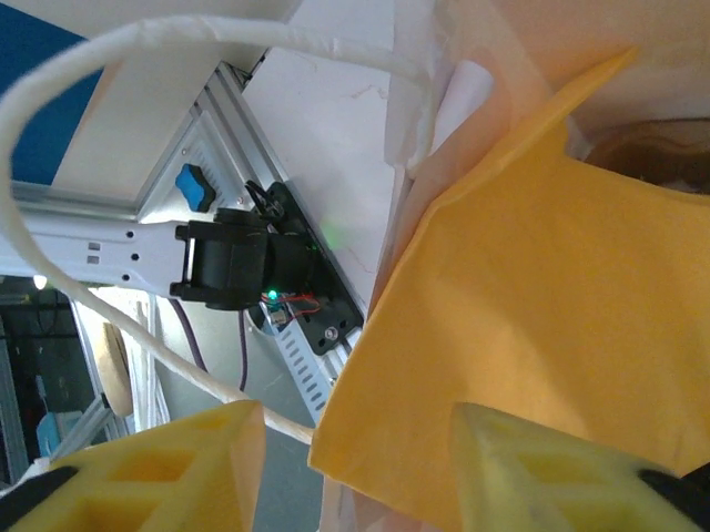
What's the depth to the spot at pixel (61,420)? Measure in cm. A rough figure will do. 252 cm
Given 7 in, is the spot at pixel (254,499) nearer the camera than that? yes
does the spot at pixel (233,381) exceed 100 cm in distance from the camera no
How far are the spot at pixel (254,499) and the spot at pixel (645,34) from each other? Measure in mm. 203 mm
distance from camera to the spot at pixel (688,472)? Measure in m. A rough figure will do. 0.17 m
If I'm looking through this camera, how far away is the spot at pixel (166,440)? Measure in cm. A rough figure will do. 7 cm
